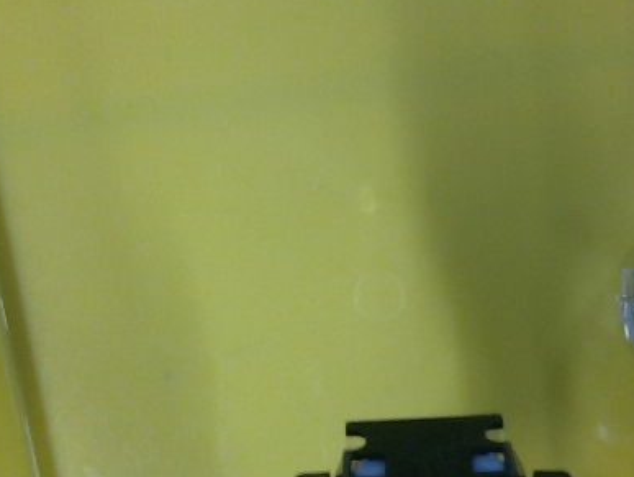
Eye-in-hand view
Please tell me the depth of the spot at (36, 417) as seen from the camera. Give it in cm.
Roughly 22.6 cm.
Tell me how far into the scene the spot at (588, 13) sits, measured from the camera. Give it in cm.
Roughly 22.4 cm.
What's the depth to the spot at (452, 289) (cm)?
Roughly 23.0 cm.
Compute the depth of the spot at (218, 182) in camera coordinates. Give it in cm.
Roughly 22.4 cm.
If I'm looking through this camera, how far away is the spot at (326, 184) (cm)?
Roughly 22.5 cm.
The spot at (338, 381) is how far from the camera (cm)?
Roughly 23.1 cm.
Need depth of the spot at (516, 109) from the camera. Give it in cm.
Roughly 22.6 cm.
